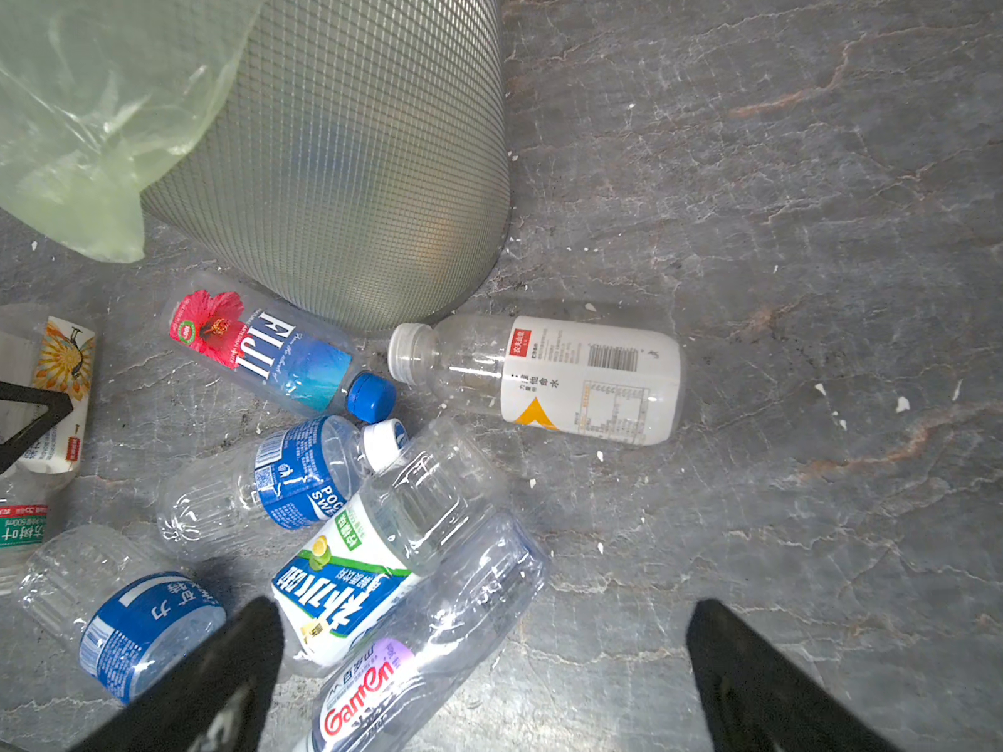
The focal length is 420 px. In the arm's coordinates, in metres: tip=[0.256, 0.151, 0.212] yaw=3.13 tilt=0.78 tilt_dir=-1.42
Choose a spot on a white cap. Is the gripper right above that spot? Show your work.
White cap: pixel (402, 343)
Where the gripper would land: (536, 554)
Gap right in the picture ≈ -0.089 m
Gap up in the picture ≈ 0.125 m
Picture right, in the arm's axes = (cos(yaw), sin(yaw)) = (cos(3.13), sin(3.13)) = (-1.000, 0.012)
Picture up, in the arm's axes = (-sin(yaw), cos(yaw)) = (-0.012, -1.000)
Move = gap right × picture right + gap up × picture up = -0.089 × (-1.000, 0.012) + 0.125 × (-0.012, -1.000) = (0.087, -0.126) m
New position = tip + move = (0.256, 0.151) + (0.087, -0.126) = (0.343, 0.025) m
Length of the move = √(0.087² + (-0.126)²) = 0.153 m
Lined up (within 0.02 m)? 0.153 ≥ 0.02, so no
